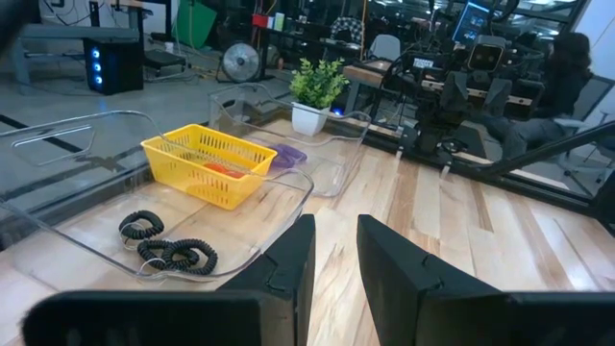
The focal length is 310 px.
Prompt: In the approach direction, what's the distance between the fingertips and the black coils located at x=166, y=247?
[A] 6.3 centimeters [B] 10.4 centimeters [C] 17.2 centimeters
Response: [C] 17.2 centimeters

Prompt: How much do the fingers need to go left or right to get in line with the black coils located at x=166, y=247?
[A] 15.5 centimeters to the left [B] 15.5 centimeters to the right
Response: [A] 15.5 centimeters to the left

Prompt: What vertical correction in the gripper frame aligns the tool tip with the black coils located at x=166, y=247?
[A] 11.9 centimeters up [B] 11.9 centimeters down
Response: [B] 11.9 centimeters down

